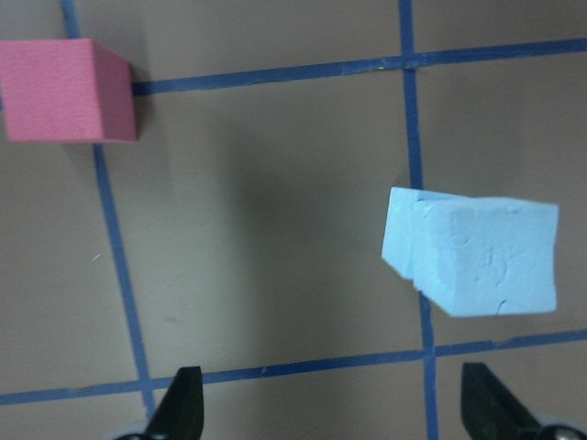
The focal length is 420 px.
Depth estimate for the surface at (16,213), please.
368mm.
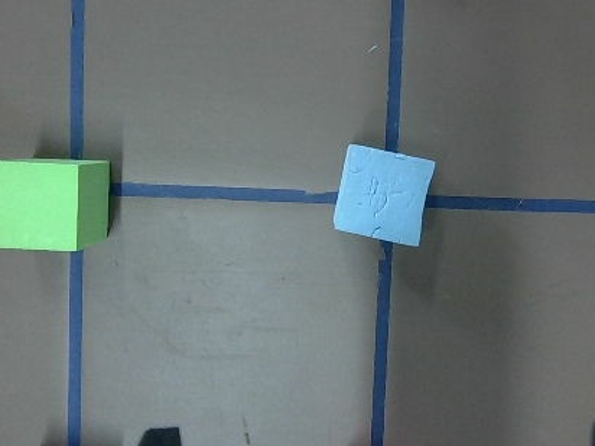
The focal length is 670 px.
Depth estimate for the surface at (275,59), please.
506mm.
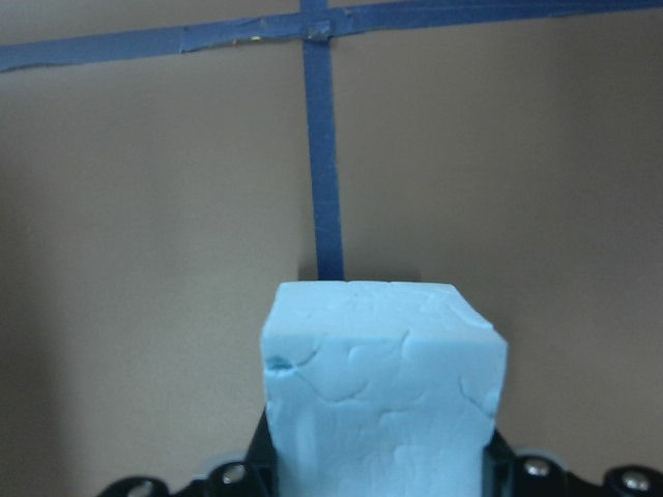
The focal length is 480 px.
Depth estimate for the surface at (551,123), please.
172mm.
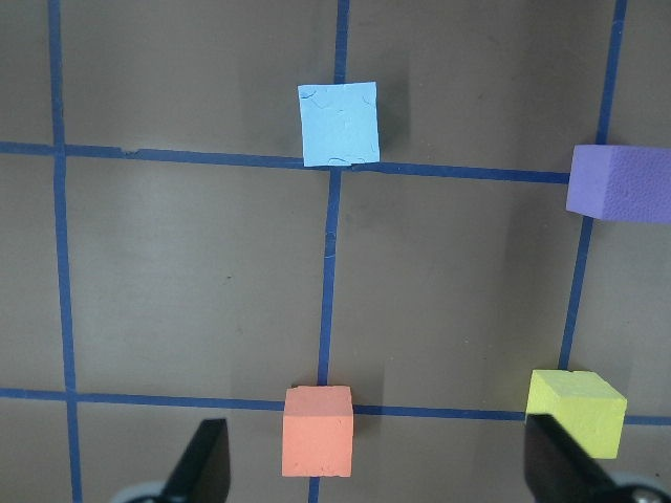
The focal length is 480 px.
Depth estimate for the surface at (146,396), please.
479mm.
